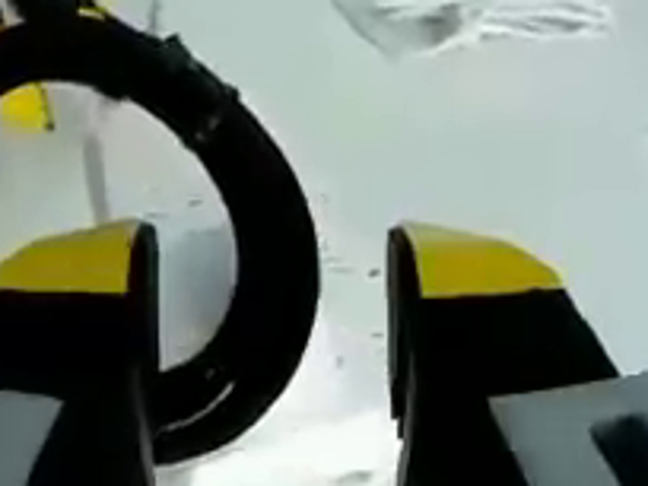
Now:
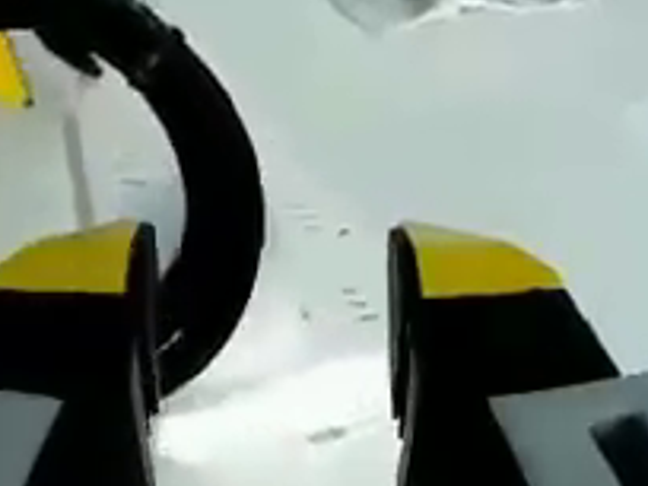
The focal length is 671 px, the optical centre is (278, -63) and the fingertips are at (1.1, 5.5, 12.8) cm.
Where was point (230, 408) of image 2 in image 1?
[257, 451]
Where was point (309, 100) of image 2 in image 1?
[327, 117]
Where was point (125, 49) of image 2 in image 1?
[177, 112]
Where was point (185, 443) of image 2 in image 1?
[211, 483]
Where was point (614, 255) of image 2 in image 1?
[627, 281]
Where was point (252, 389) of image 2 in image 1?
[283, 434]
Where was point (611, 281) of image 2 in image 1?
[627, 312]
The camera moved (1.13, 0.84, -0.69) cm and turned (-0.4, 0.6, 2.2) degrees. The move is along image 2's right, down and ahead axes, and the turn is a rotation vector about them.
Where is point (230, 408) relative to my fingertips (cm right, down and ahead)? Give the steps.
Match in image 1: (257, 451)
Lens distortion: too large to triangulate
Depth by eye: about 17.1 cm
Right of the camera: about -1.5 cm
Down from the camera: about 14.7 cm
From the fingertips = (right, down, depth) - fingertips = (-1.5, 14.7, 17.1) - (1.1, 5.5, 12.8) = (-2.6, 9.2, 4.3) cm
If I closed now, would that point be between the fingertips? no
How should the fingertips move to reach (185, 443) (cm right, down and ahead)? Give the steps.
Match in image 1: (211, 483)
Lens distortion: too large to triangulate
Depth by eye: about 15.5 cm
Right of the camera: about -2.7 cm
Down from the camera: about 14.9 cm
From the fingertips = (right, down, depth) - fingertips = (-2.7, 14.9, 15.5) - (1.1, 5.5, 12.8) = (-3.8, 9.4, 2.7) cm
If I closed now, would that point be between the fingertips? no
